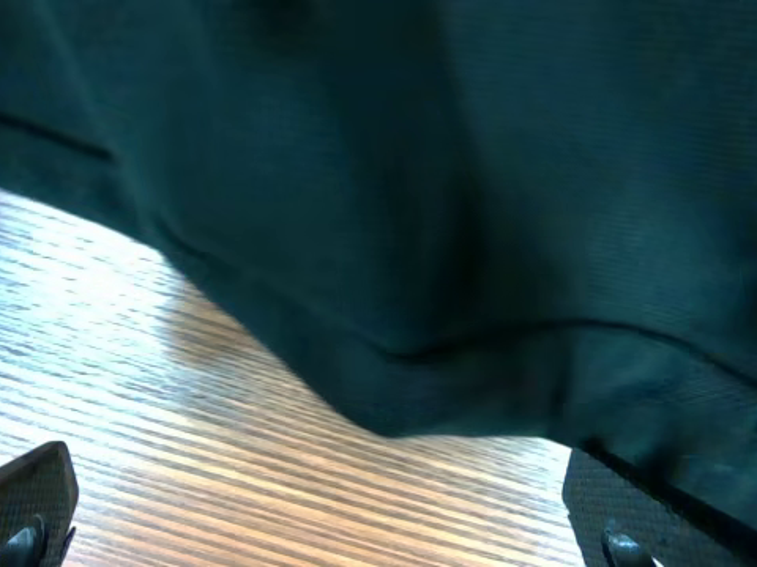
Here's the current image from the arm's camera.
To center on the garment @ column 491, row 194, the arm must translate right.
Looking down the gripper's axis, the fingertips are behind the garment by 0.8 centimetres.
In gripper coordinates, the vertical delta from the gripper's pointing axis to the garment is 5.0 centimetres up.
